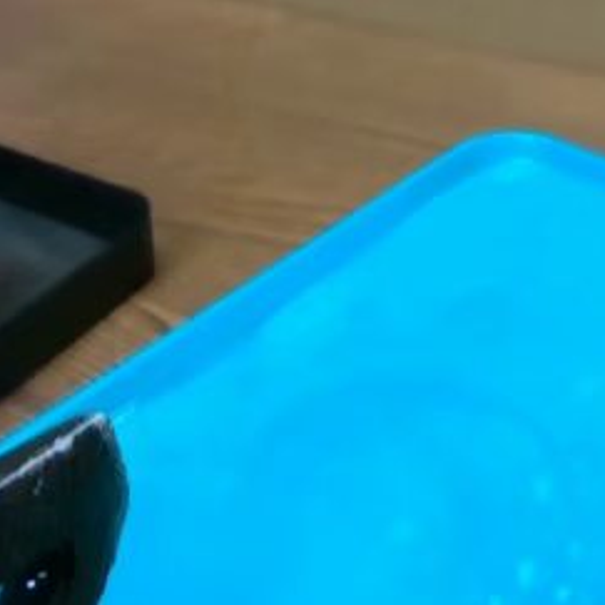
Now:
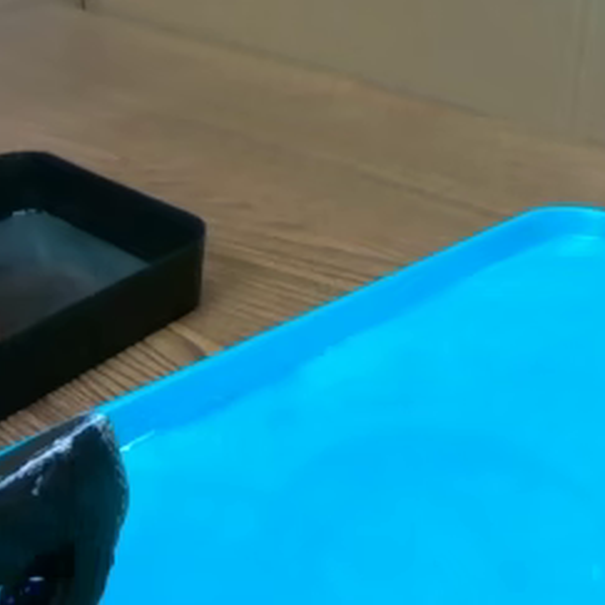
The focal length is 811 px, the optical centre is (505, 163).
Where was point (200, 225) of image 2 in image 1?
[145, 202]
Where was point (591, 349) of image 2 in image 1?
[530, 278]
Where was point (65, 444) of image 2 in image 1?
on the gripper
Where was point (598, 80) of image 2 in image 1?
out of view
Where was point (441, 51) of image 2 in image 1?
out of view
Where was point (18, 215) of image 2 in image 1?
out of view
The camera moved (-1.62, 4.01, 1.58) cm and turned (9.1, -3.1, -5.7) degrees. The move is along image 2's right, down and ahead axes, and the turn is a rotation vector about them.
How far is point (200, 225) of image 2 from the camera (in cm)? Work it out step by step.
Same point in image 1: (145, 202)
Lens distortion: small
Without the rotation = (145, 202) rotated by (-9.1, 3.1, 5.7) degrees = (182, 297)
Disparity in y = 297 - 225 = 72 px
Pixels from centre = 297 - 163 = 134 px
Depth = (focal length × move down - pixels from centre × move ahead) / disparity = (811 × 4.01 - 134 × 1.58) / 72 = (3252.11 - 211.72) / 72 = 3040.39 / 72 = 42.2 cm
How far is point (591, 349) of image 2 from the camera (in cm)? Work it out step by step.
Same point in image 1: (530, 278)
Lens distortion: small
Without the rotation = (530, 278) rotated by (-9.1, 3.1, 5.7) degrees = (557, 418)
Disparity in y = 418 - 349 = 69 px
Pixels from centre = 418 - 163 = 255 px
Depth = (focal length × move down - pixels from centre × move ahead) / disparity = (811 × 4.01 - 255 × 1.58) / 69 = (3252.11 - 402.9) / 69 = 2849.21 / 69 = 41.3 cm
